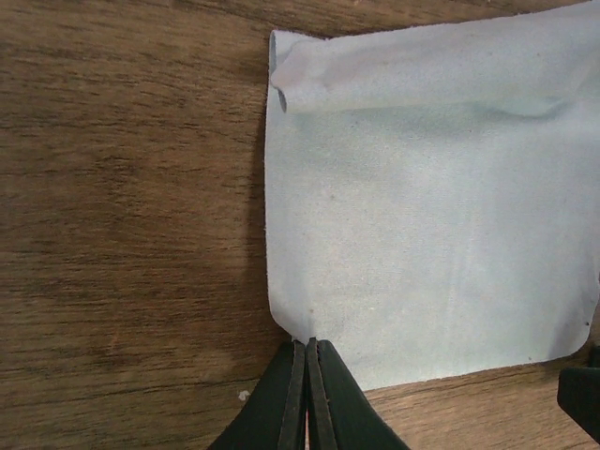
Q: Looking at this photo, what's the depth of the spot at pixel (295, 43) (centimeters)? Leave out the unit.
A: 8.3
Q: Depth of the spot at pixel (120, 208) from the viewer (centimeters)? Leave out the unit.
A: 7.7
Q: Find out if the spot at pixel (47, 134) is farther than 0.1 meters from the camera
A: No
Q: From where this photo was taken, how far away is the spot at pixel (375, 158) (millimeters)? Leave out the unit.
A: 95
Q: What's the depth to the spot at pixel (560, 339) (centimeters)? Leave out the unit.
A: 13.4
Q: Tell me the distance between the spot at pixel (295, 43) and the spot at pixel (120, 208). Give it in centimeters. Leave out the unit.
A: 5.3
